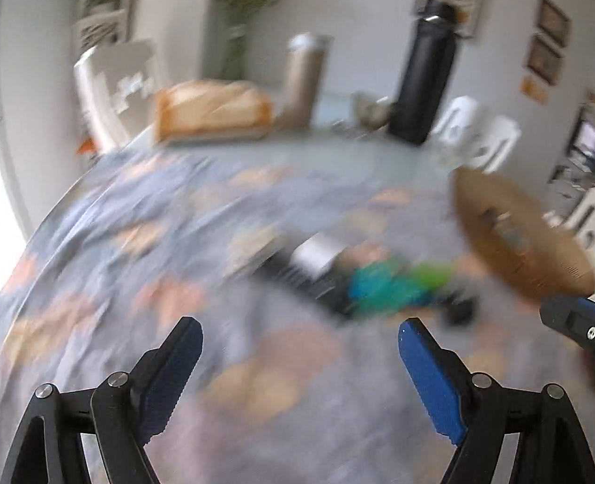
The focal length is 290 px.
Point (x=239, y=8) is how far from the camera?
27.5 inches.
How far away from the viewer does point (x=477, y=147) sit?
30.4 inches.
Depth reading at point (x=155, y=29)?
24.4 inches.
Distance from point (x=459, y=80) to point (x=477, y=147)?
16.5 inches.
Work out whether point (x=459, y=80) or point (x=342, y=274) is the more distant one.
Point (x=459, y=80).
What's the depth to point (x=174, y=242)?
9.6 inches.
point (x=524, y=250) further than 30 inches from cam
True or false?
False.
